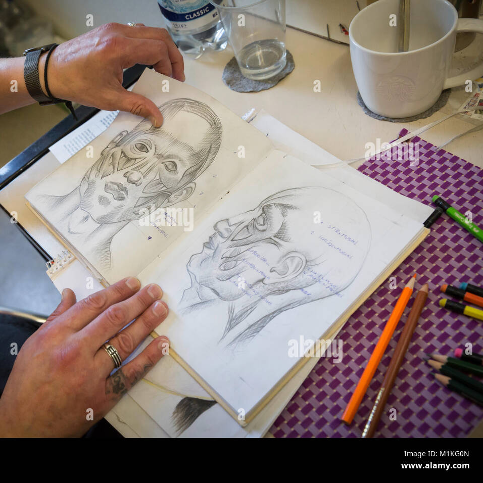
extra camera distance the white sketchbook paper near (226, 242) compared to the colored pencil near (395, 363): 9.5 cm
sensor-to-orange colored pencil near (378, 353) distance: 58.6 cm
pixel (454, 356) depth (from camera): 57.6 cm
additional distance pixel (14, 190) beyond the open sketchbook page near (271, 275): 17.7 cm
depth of pixel (337, 109): 77.5 cm
Distance (pixel (454, 356), the orange colored pencil near (378, 353)): 6.9 cm
